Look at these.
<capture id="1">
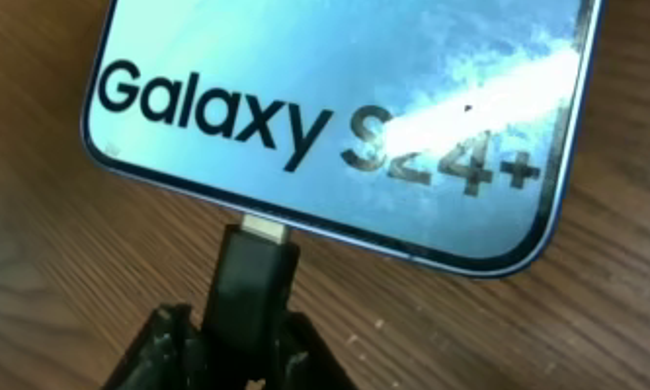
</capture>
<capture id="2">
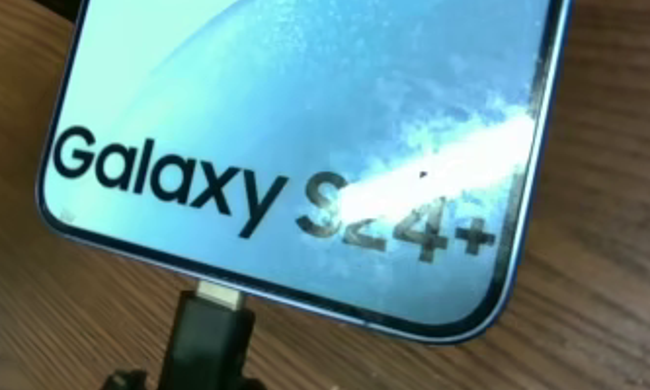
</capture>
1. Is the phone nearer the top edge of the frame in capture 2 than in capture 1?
No
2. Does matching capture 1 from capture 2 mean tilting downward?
Yes
